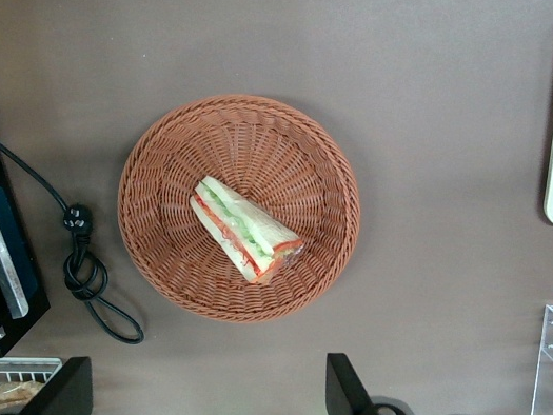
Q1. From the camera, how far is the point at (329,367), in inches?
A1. approx. 5.6 in

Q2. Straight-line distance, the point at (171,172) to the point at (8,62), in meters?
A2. approx. 0.240 m

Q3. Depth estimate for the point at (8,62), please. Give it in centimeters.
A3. approx. 49.5 cm

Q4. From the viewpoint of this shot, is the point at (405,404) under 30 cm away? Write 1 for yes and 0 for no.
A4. 0

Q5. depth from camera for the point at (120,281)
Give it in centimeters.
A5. approx. 59.0 cm

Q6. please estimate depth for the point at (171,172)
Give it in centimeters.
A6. approx. 52.3 cm

